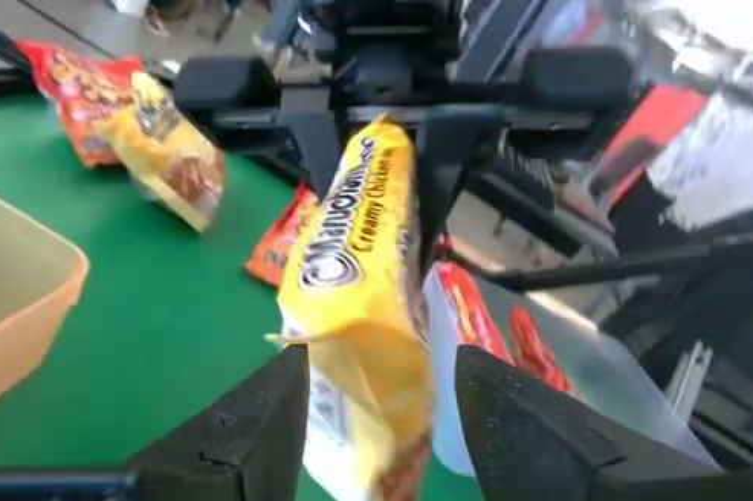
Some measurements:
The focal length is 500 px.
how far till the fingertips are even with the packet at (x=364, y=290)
It's 1.1cm.
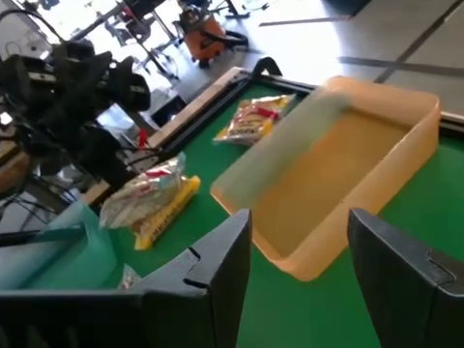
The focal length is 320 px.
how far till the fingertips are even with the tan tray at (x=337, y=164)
It's 32.3cm.
